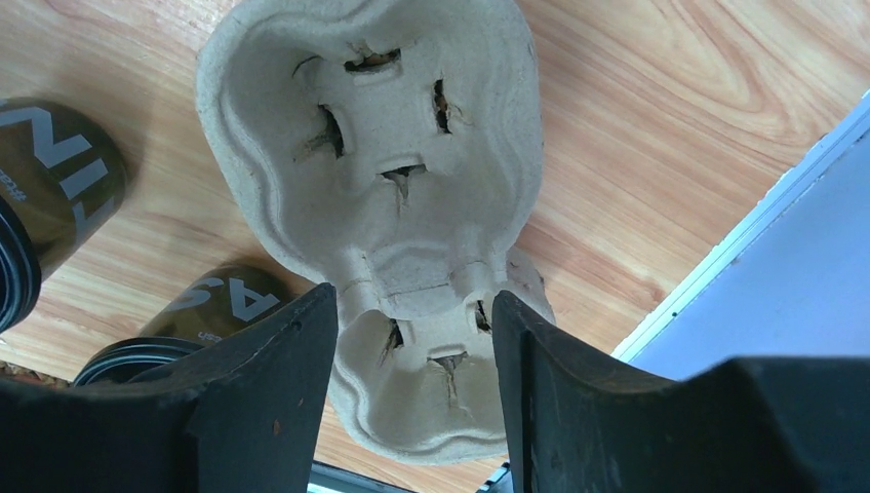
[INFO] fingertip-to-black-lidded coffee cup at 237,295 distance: 120 millimeters
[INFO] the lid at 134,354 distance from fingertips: 117 millimeters
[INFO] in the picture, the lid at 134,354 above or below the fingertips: below
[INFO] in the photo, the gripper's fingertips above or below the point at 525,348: above
